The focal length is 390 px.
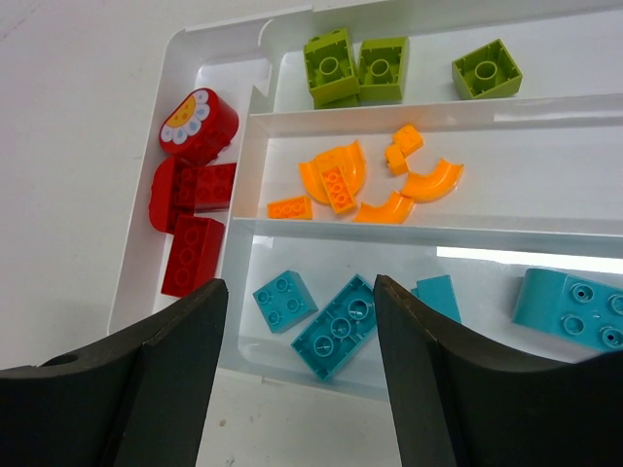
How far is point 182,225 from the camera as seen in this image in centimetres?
30.3

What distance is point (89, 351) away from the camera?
80 millimetres

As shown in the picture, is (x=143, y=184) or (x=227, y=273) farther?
(x=143, y=184)

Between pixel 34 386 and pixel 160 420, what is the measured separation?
44 mm

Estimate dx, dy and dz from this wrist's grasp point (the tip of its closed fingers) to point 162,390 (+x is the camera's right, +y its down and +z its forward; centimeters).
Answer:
(-2.9, 1.6, -6.2)

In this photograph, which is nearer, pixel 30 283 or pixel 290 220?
pixel 290 220

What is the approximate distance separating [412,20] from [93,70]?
0.350 metres

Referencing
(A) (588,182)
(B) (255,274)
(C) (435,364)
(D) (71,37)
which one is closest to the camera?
(C) (435,364)

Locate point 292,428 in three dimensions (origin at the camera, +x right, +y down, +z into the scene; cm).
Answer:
(-1.4, 13.1, 26.1)

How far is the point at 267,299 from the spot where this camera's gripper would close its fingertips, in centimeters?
11.4

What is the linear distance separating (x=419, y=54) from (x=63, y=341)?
1.293 ft

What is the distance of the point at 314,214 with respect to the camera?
28.5 cm

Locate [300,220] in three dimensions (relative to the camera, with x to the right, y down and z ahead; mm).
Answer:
(-9, -11, 255)

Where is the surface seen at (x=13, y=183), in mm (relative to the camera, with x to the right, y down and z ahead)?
(-341, -60, 432)

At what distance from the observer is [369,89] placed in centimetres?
26.9

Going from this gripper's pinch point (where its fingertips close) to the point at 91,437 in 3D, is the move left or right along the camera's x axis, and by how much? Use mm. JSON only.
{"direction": "left", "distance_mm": 31}

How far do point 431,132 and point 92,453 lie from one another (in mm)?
259

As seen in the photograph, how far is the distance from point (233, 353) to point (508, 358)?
0.239 meters

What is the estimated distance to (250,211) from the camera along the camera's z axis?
0.964ft

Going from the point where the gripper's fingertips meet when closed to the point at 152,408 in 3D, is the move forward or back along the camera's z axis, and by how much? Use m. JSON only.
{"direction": "back", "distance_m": 0.067}

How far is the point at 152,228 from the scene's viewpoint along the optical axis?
1.036ft

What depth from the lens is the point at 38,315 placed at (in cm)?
37.2

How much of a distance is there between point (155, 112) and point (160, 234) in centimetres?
10.1

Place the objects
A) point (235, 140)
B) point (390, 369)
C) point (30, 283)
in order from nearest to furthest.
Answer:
1. point (390, 369)
2. point (235, 140)
3. point (30, 283)

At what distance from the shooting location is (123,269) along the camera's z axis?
29.1cm

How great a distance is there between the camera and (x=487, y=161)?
0.823 ft

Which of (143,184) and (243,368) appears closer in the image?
(243,368)
